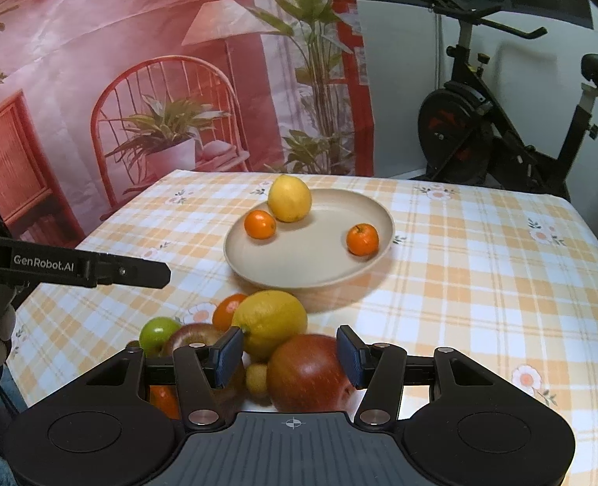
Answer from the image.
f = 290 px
the point at (199, 111) z-depth:
68.9 centimetres
depth excess of the point at (330, 232) over the point at (142, 272):
18.5 centimetres
est. distance the point at (142, 272) to the point at (330, 232):
23.4 centimetres
est. distance the point at (522, 257) to the point at (317, 17):
86.9 centimetres
farthest of the point at (522, 257) and the point at (467, 348):
The point at (522, 257)
point-to-point distance the point at (199, 111)–the point at (487, 231):
70.9 centimetres
